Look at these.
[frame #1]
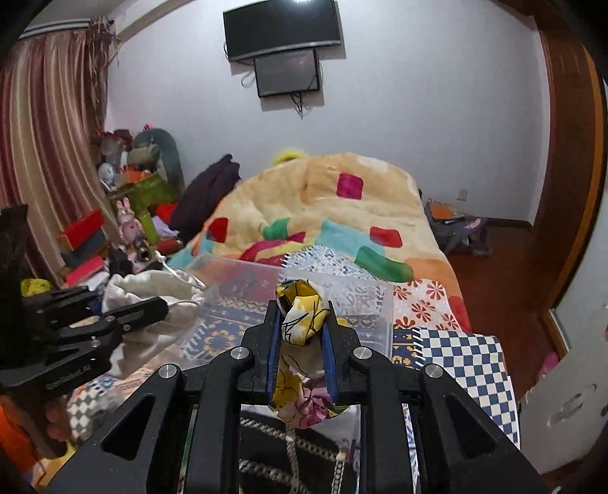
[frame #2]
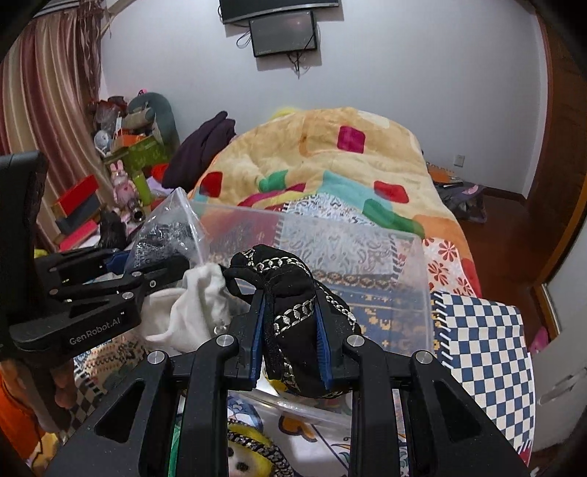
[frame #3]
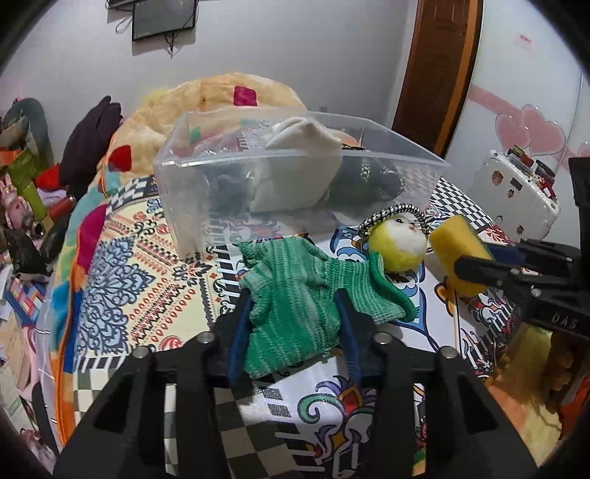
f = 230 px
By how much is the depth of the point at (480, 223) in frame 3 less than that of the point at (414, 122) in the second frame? 913 millimetres.
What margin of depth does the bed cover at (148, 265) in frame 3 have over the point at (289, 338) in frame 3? 49 millimetres.
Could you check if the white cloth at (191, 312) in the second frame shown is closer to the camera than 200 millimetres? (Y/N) Y.
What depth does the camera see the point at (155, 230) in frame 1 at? 1005 millimetres.
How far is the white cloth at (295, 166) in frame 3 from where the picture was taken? 137 millimetres.
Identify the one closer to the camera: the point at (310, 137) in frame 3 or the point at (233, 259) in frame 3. The point at (310, 137) in frame 3.
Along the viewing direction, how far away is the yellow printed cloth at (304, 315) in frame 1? 102 millimetres.
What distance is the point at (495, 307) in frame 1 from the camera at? 860 millimetres.
